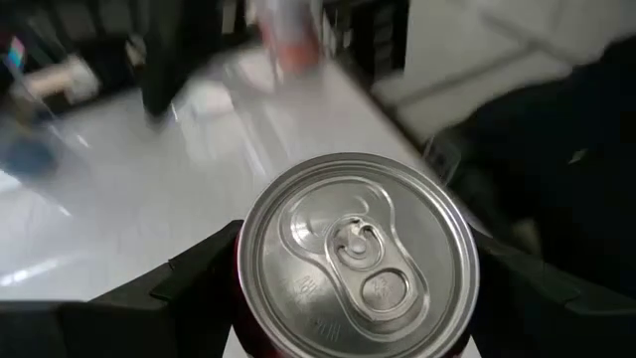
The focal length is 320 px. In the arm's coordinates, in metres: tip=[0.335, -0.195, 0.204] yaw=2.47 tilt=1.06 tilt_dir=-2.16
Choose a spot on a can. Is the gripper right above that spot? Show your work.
Can: pixel (356, 255)
Spot straight below the gripper: (350, 238)
Gap right in the picture ≈ 0.002 m
Gap up in the picture ≈ -0.017 m
Picture right, in the arm's axes = (cos(yaw), sin(yaw)) = (cos(2.47), sin(2.47)) = (-0.783, 0.622)
Picture up, in the arm's axes = (-sin(yaw), cos(yaw)) = (-0.622, -0.783)
Move = gap right · picture right + gap up · picture up = 0.002 · (-0.783, 0.622) + (-0.017) · (-0.622, -0.783) = (0.009, 0.015) m
Goal = tip + move = (0.335, -0.195) + (0.009, 0.015) = (0.344, -0.180) m
Length of the move = √(0.009² + 0.015²) = 0.017 m
Lined up (within 0.02 m)? 0.017 < 0.02, so yes
